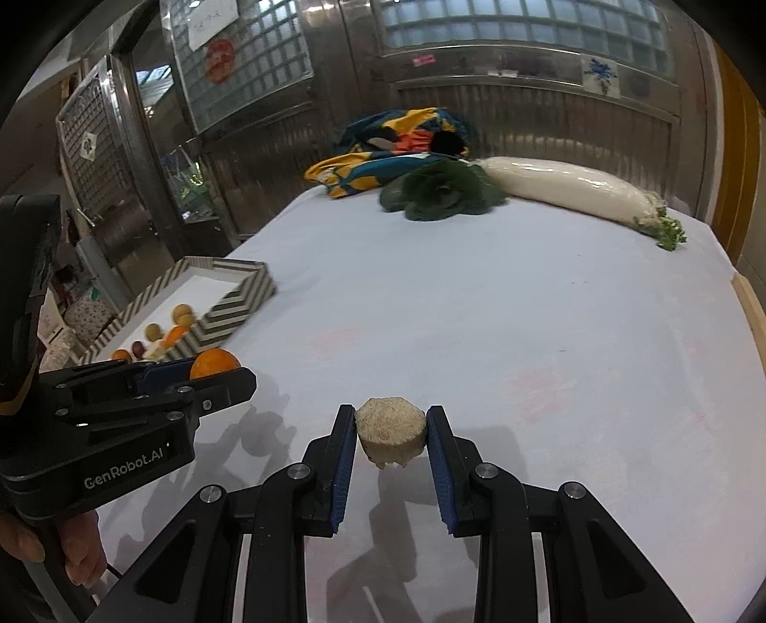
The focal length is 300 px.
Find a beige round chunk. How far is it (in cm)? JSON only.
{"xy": [389, 424], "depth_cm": 11.0}
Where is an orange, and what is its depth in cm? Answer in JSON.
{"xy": [216, 360], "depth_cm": 14.4}
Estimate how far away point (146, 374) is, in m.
0.124
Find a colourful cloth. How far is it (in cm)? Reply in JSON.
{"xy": [384, 145], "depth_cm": 53.0}
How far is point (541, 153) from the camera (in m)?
0.462
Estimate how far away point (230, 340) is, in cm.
25.7
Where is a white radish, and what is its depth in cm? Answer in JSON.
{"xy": [565, 184], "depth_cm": 31.4}
